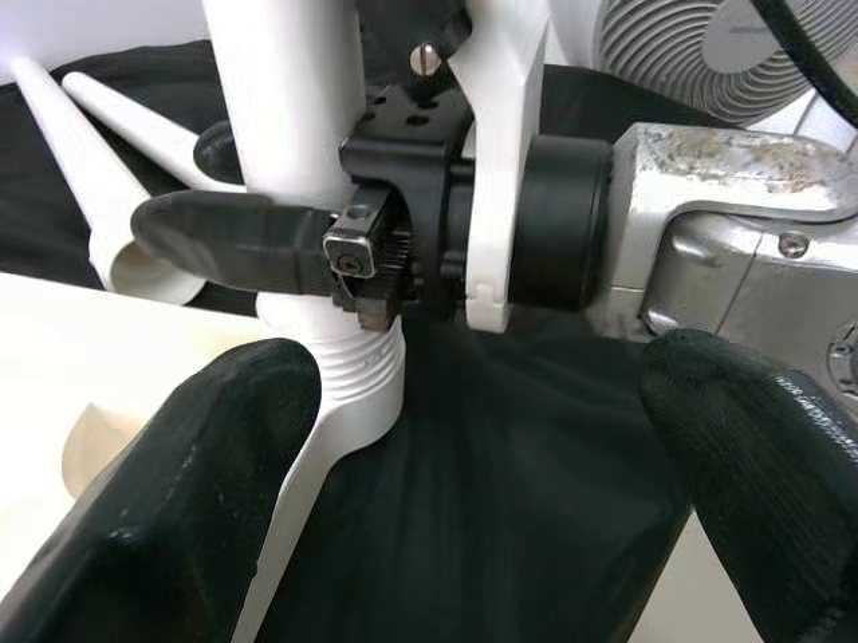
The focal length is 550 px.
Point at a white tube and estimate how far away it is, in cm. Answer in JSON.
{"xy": [165, 141], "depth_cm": 38.8}
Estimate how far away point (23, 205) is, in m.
0.37
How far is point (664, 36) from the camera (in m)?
0.40
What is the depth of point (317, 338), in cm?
20.3
